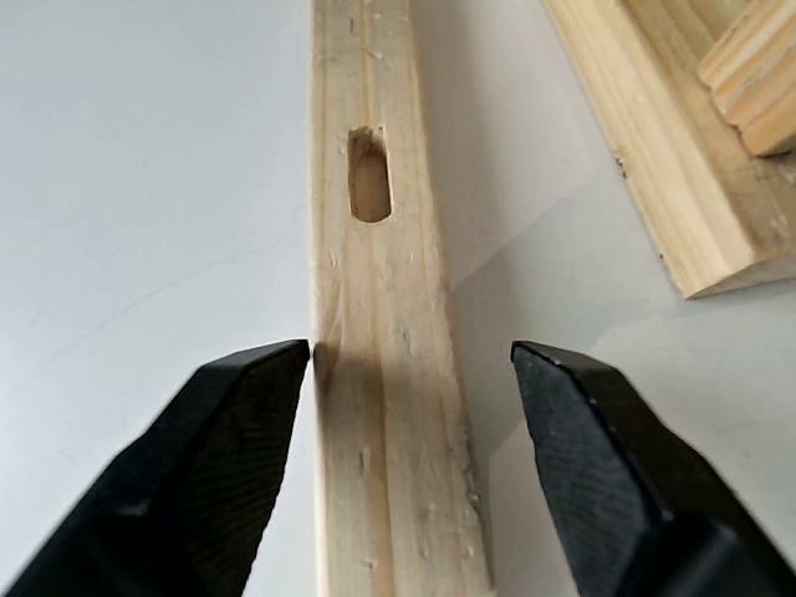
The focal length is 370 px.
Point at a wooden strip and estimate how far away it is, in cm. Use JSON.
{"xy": [402, 519], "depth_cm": 8.3}
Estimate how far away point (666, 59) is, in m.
0.13
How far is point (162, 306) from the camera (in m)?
0.13
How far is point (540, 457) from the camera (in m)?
0.08
